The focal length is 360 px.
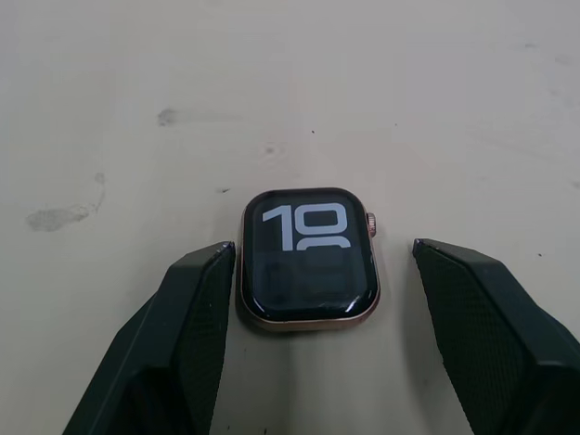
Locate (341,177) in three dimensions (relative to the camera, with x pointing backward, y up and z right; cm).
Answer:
(-11.8, 1.3, 1.6)

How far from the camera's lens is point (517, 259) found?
101mm

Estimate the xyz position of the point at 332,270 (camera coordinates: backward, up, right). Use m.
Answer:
(-0.093, -0.013, 0.011)

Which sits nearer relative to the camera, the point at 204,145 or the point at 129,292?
the point at 129,292

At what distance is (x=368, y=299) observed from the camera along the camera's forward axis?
0.297ft

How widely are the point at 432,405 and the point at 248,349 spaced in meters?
0.045

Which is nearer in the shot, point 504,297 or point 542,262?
point 504,297

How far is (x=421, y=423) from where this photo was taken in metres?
0.083

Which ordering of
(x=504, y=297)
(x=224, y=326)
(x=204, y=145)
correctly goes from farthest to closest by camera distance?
1. (x=204, y=145)
2. (x=224, y=326)
3. (x=504, y=297)

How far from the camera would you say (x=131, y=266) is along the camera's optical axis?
0.336ft

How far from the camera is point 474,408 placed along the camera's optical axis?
7.5 cm

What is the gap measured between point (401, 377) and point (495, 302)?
0.109ft

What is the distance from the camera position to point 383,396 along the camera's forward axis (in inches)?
3.40

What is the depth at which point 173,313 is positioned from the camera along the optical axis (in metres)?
0.066

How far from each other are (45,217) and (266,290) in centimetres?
7.6

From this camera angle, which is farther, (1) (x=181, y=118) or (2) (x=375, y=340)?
(1) (x=181, y=118)

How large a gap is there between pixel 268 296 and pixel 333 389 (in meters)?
0.027

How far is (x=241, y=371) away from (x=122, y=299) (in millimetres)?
37

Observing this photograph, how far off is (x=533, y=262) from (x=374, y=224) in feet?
0.144

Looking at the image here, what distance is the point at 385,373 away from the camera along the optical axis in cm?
8.9

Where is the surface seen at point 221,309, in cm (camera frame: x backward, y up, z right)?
(-9.2, -2.3, -1.7)

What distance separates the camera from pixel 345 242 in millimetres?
97

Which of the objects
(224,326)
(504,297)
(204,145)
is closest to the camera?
(504,297)
